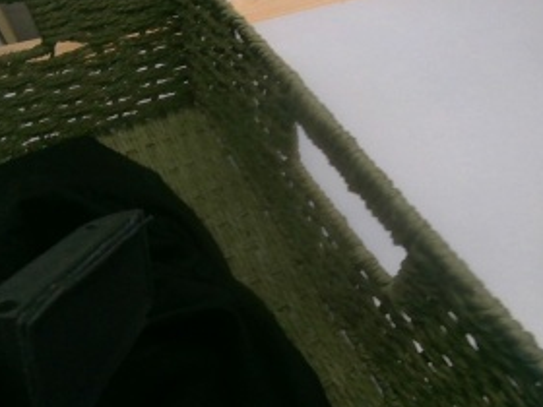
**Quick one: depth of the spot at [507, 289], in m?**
0.238 metres

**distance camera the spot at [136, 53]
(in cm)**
28.6 centimetres

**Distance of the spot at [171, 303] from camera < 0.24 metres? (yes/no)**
yes

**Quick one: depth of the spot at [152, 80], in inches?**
12.0 inches

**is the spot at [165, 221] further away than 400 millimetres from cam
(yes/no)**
no

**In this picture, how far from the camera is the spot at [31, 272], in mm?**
69 millimetres

